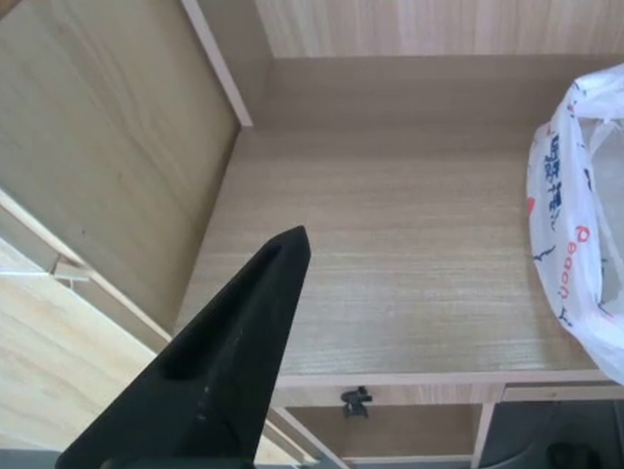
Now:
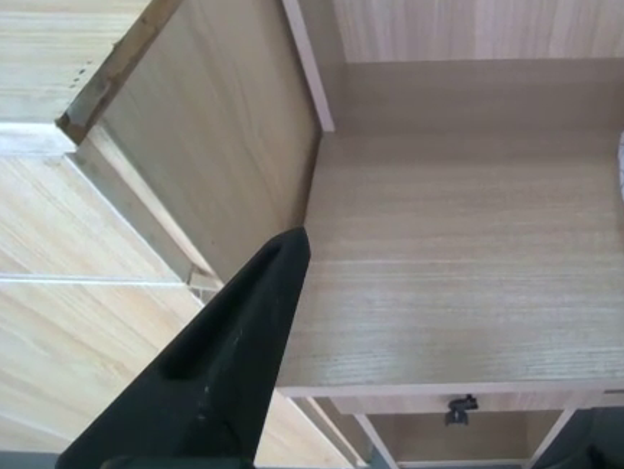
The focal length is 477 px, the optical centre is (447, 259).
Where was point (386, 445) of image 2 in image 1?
[321, 439]
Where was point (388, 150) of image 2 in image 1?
[304, 145]
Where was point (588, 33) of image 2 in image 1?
[512, 31]
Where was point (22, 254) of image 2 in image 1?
out of view
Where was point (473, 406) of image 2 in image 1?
[366, 398]
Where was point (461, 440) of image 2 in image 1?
[405, 436]
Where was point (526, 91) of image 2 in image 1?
[449, 88]
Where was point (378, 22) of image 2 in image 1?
[301, 18]
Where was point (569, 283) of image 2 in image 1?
[465, 277]
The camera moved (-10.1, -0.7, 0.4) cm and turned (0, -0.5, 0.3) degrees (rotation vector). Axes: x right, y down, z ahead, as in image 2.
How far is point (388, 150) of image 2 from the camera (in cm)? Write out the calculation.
In image 1: (304, 145)
Lens distortion: small
With the camera's turn undone = (304, 145) rotated by (0, 0.5, -0.3) degrees = (308, 146)
Parallax in x = 308 - 388 = -80 px
Pixels from centre = 308 - 447 = -139 px
Depth = (focal length * move right - pixels from centre * move ahead) / parallax = (477 * (-10.1) - (-139) * 0.4) / (-80) = (-4817.7 - (-55.6)) / (-80) = -4762.1 / (-80) = 59.5 cm
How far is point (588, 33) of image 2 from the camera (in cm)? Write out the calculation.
In image 1: (512, 31)
Lens distortion: small
With the camera's turn undone = (512, 31) rotated by (0, 0.5, -0.3) degrees = (515, 30)
Parallax in x = 515 - 588 = -73 px
Pixels from centre = 515 - 447 = 68 px
Depth = (focal length * move right - pixels from centre * move ahead) / parallax = (477 * (-10.1) - 68 * 0.4) / (-73) = (-4817.7 - 27.2) / (-73) = -4844.9 / (-73) = 66.4 cm
